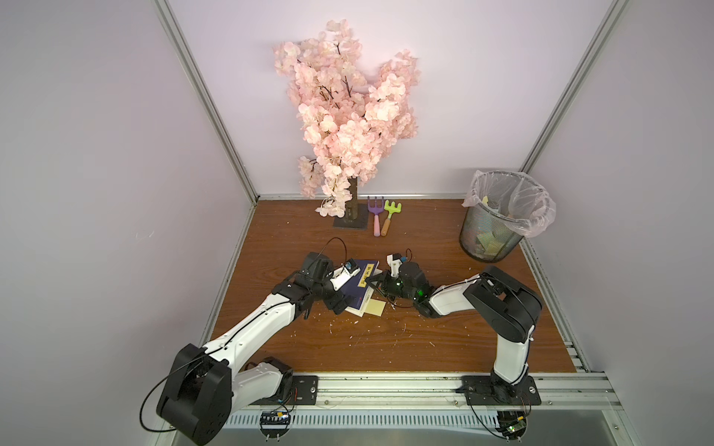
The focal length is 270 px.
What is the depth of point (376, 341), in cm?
84.0
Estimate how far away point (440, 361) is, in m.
0.799
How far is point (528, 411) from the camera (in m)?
0.708
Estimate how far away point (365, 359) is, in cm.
80.5
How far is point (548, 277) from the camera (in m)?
1.020
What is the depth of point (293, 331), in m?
0.858
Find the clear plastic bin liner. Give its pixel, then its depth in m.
(517, 200), 0.949 m
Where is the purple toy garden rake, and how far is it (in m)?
(376, 210), 1.187 m
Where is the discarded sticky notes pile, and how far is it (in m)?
(492, 246), 0.917 m
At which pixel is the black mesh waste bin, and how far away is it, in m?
(485, 235), 0.941 m
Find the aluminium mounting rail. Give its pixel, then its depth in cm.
(341, 402), 74.0 cm
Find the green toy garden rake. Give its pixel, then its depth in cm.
(391, 209), 118.9 cm
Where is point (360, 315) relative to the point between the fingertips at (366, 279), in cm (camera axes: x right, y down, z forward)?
-2.0, 11.3, -2.7
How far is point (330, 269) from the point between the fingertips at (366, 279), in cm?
16.9
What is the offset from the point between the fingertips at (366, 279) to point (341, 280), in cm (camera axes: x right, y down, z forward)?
-6.9, -3.3, -16.0
